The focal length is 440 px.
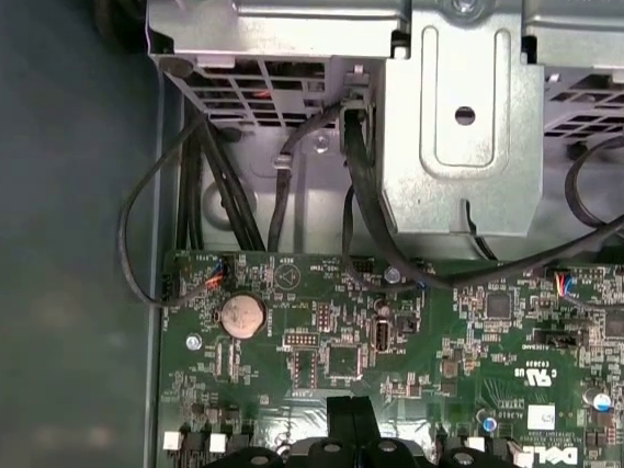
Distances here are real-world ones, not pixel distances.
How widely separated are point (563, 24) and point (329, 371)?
0.166m

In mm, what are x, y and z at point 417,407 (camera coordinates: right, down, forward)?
(51, 83, 207)

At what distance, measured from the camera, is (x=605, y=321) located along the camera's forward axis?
20.5 cm

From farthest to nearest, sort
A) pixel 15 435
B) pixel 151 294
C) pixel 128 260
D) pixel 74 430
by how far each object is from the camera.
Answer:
pixel 151 294
pixel 128 260
pixel 74 430
pixel 15 435

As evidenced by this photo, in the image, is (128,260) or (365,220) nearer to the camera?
(365,220)

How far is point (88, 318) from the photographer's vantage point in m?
0.152

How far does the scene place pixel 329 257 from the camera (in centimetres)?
21.0

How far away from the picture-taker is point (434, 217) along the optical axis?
128 mm

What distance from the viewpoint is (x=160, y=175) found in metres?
0.211

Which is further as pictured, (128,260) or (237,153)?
(237,153)

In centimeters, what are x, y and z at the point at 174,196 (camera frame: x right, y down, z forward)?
(-7.1, -1.9, 22.8)

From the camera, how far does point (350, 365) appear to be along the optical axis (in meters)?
0.208

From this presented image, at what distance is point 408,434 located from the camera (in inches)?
8.12

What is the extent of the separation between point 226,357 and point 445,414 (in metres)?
0.109

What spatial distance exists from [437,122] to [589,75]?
0.057 meters

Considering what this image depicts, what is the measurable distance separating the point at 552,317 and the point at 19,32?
23.2 centimetres

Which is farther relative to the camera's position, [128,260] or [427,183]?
[128,260]

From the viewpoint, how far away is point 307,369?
20.9 centimetres

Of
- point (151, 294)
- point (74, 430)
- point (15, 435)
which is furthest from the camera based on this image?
point (151, 294)

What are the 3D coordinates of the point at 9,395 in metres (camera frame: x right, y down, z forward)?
(-0.079, 0.042, 0.115)

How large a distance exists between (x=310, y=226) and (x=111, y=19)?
0.124 m

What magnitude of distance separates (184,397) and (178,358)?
19 millimetres

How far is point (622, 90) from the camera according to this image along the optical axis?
0.482ft
